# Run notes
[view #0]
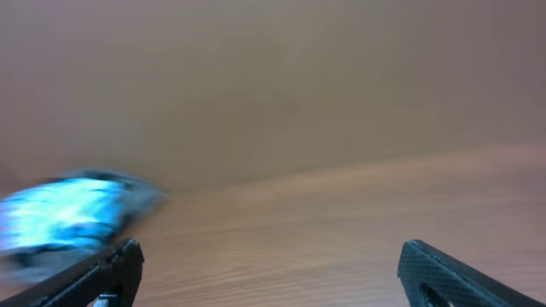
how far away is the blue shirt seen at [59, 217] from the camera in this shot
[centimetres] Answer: Approx. 57.0 cm
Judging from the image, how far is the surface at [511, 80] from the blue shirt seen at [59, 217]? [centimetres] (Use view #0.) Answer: Approx. 90.9 cm
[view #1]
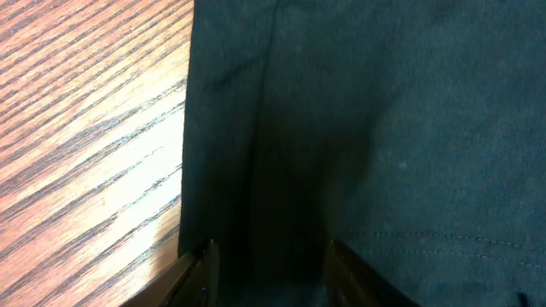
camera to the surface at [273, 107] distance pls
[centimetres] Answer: Approx. 10.1 cm
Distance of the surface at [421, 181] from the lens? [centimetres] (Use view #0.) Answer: Approx. 52.1 cm
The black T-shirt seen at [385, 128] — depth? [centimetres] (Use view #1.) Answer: Approx. 9.8 cm
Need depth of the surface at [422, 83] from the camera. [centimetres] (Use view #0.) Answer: Approx. 51.0 cm
